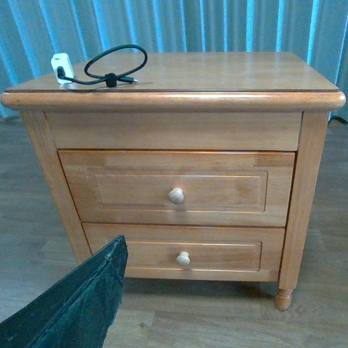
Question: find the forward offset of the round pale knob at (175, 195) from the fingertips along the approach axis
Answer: 306 millimeters forward.

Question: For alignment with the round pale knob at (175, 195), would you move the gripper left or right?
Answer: Hmm, left.

